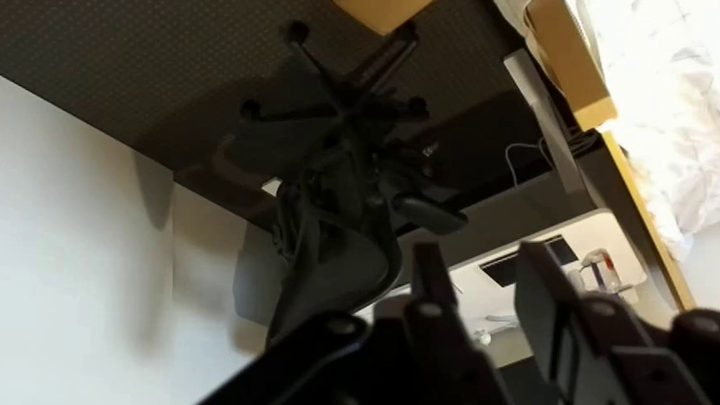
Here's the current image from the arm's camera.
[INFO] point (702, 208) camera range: 174 cm
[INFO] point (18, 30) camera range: 183 cm
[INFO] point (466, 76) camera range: 227 cm
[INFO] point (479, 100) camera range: 240 cm
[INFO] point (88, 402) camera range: 172 cm
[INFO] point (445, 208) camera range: 160 cm
